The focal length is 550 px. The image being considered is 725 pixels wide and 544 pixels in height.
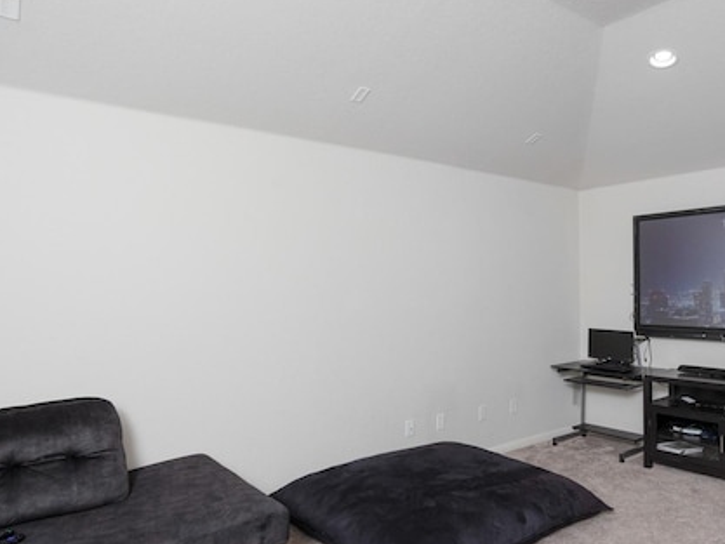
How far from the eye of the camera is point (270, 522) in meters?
2.34

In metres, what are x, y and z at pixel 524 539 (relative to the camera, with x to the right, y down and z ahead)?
(0.84, 1.40, 2.80)

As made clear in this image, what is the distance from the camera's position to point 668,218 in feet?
15.3

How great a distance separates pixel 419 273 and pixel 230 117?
1.80m

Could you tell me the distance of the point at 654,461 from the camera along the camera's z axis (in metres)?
4.23

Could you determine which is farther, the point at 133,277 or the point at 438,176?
the point at 438,176

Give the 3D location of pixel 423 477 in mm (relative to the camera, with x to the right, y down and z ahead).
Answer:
(361, 1217, 3197)

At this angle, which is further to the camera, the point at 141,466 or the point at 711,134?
the point at 711,134

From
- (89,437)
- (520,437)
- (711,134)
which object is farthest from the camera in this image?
(520,437)

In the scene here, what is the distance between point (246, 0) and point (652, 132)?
3.13 meters

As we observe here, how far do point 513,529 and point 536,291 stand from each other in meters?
2.64

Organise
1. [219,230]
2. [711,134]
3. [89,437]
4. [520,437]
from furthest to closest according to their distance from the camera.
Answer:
[520,437], [711,134], [219,230], [89,437]

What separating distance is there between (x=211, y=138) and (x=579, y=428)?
419 cm

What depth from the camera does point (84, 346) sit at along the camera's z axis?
2819mm

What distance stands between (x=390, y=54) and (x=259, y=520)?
95.9 inches

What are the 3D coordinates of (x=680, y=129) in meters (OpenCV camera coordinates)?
(2.31, -1.03, 3.98)

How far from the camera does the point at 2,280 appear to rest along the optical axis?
2.64 metres

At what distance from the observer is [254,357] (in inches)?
132

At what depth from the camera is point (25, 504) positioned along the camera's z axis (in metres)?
2.28

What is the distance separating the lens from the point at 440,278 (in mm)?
4326

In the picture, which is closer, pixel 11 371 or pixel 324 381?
pixel 11 371

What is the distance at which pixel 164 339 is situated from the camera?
9.99 feet

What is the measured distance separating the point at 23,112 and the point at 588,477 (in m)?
4.27
